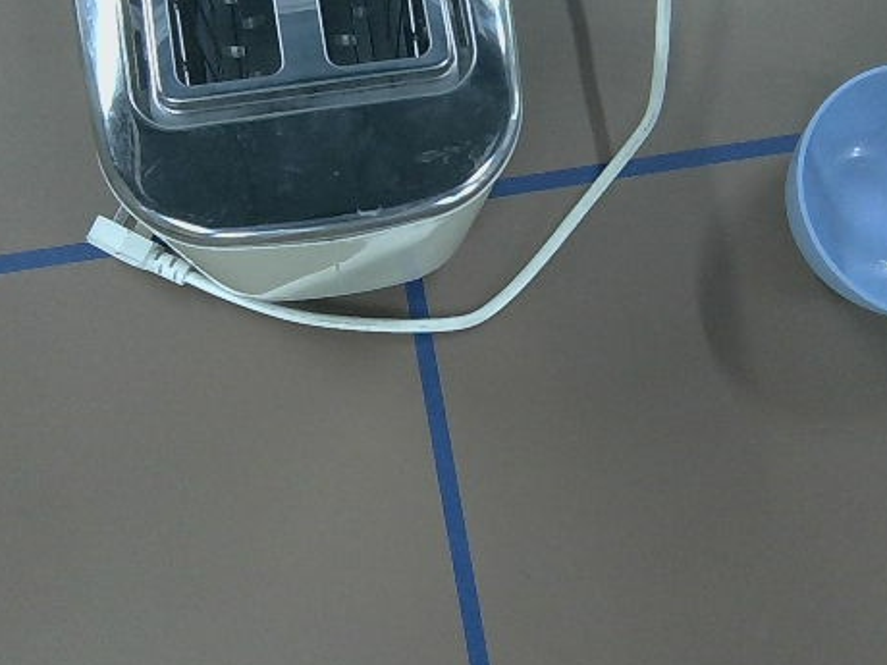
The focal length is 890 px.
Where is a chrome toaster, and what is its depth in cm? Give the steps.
Pixel: (290, 22)
Endpoints: (84, 67), (509, 19)
Apparent size = √((509 - 84)² + (67 - 19)²) = 428 px
True size ≈ 14.8 cm
Depth = focal length × true size / apparent size = 890 × 14.8 / 428 = 30.8 cm
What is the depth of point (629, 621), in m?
0.465
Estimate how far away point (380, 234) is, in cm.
32.2
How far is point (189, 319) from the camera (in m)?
0.476
